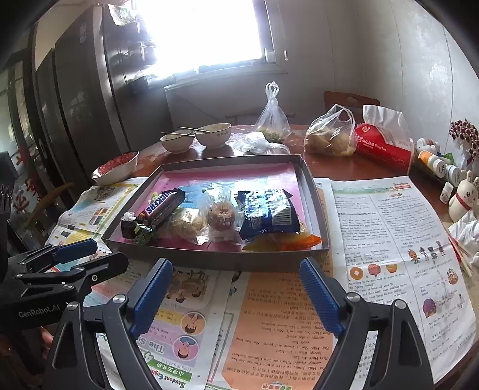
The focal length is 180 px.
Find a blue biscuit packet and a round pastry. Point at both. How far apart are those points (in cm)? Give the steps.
Blue biscuit packet: pixel (270, 211), depth ≈ 18.7 cm
Round pastry: pixel (221, 211), depth ≈ 19.3 cm
Difference in the image plane ≈ 5.0 cm
Depth difference = 19.3 - 18.7 = 0.6 cm
Total distance = √(difference in the image plane² + depth difference²) = √(5.0² + 0.6²) = 5.0 cm
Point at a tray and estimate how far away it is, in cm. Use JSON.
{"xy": [262, 262], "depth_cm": 18.5}
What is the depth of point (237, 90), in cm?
112.4
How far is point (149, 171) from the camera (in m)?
0.476
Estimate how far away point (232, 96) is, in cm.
115.6
